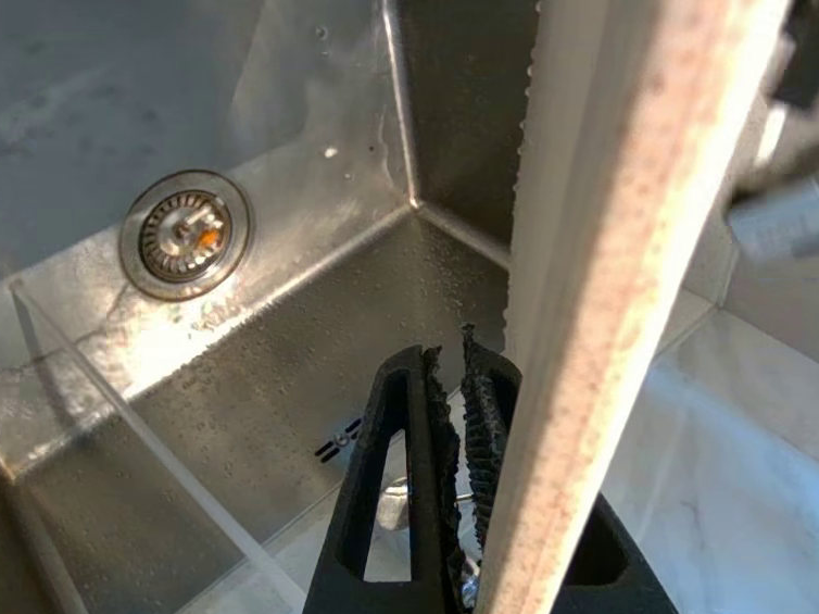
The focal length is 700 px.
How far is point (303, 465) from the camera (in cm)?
58.8
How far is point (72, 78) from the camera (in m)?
0.46
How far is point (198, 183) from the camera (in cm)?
56.8
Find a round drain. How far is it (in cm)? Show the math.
Location: (184, 237)
Endpoints: (145, 293), (223, 177)
Size in the image = sqrt((223 - 145)^2 + (293 - 177)^2) = 140 px
Physical size ≈ 11.8 cm
Distance from the camera = focal length * physical size / size in the image = 700 * 11.8 / 140 = 59.0 cm
